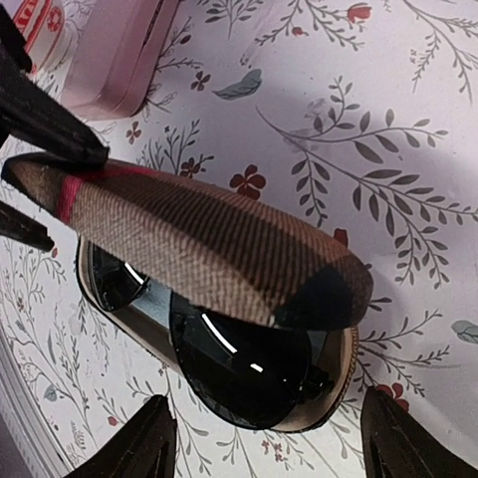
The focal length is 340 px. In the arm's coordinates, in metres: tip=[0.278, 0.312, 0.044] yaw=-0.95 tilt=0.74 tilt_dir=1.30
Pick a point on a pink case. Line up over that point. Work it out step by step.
Pink case: at (123, 35)
Going straight down, the gripper lands at: (281, 401)
Error right in the picture: about -0.091 m
Error up in the picture: about 0.177 m
Picture right, in the arm's axes = (cos(yaw), sin(yaw)) = (cos(-0.95), sin(-0.95)) = (0.582, -0.813)
Picture up, in the arm's axes = (-sin(yaw), cos(yaw)) = (0.813, 0.582)
Move = error right * picture right + error up * picture up = -0.091 * (0.582, -0.813) + 0.177 * (0.813, 0.582) = (0.091, 0.177) m
Goal = tip + move = (0.278, 0.312) + (0.091, 0.177) = (0.369, 0.489) m
Distance to move = sqrt(0.091^2 + 0.177^2) = 0.199 m
Lined up before the move (within 0.02 m)? 0.199 >= 0.02, so no
